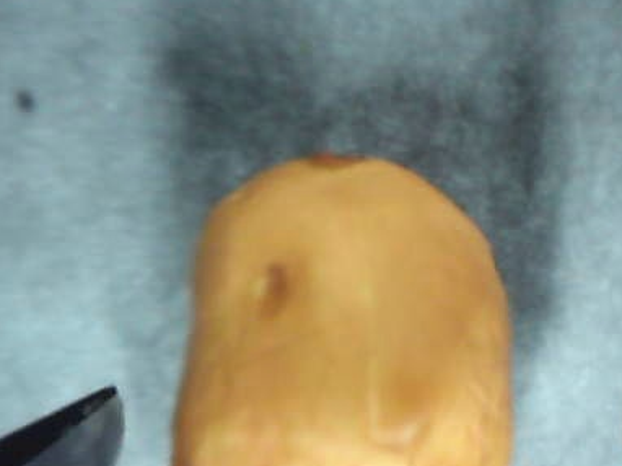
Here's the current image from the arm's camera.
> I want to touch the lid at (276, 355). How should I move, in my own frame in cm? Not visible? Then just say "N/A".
N/A
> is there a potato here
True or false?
True
